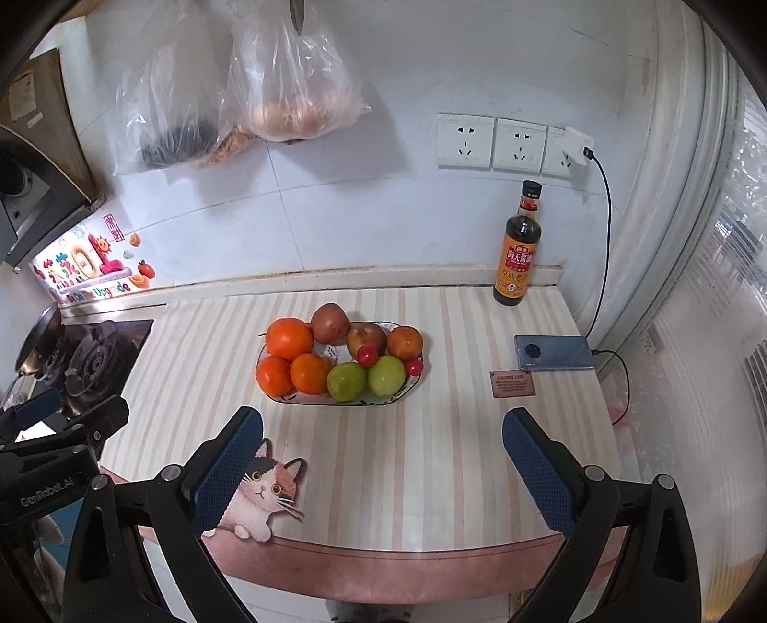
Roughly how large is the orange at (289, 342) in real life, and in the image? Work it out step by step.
Actual span ≈ 6.9 cm
Edge pixels: (289, 317), (289, 361)
Span in the image = 361 - 317 = 44 px
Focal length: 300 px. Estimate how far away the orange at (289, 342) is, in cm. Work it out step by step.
Distance = focal length × actual span / span in the image = 300 × 6.9 / 44 = 47.0 cm
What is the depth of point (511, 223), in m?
0.442
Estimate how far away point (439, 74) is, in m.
0.292
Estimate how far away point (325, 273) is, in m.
0.588
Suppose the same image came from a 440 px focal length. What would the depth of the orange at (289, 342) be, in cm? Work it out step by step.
Distance = focal length × actual span / span in the image = 440 × 6.9 / 44 = 69.0 cm
